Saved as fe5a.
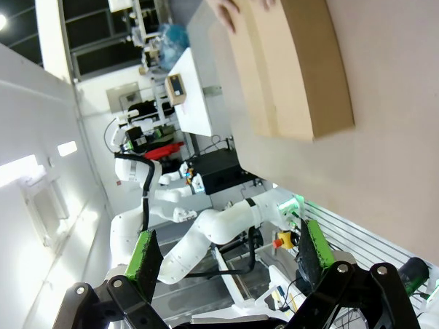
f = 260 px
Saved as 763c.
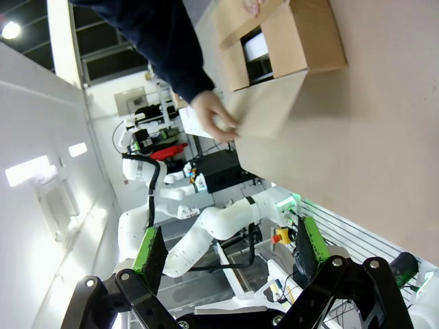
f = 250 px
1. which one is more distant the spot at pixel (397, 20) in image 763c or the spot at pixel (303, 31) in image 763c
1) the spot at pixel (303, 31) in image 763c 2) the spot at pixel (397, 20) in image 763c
1) the spot at pixel (303, 31) in image 763c
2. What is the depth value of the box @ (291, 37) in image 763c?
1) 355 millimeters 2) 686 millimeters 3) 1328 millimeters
1) 355 millimeters
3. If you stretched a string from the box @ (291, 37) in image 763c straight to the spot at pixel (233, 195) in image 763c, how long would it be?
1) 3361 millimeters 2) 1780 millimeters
1) 3361 millimeters
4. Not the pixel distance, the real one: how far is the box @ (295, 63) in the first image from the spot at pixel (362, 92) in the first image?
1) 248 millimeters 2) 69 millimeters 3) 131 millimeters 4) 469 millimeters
3) 131 millimeters
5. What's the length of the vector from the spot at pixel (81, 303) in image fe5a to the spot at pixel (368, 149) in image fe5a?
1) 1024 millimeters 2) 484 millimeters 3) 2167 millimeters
2) 484 millimeters
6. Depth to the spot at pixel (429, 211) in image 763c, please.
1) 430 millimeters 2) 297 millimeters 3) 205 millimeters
2) 297 millimeters
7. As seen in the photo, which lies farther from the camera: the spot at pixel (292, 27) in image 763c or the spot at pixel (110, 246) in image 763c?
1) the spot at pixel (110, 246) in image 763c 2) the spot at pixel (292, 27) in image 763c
1) the spot at pixel (110, 246) in image 763c
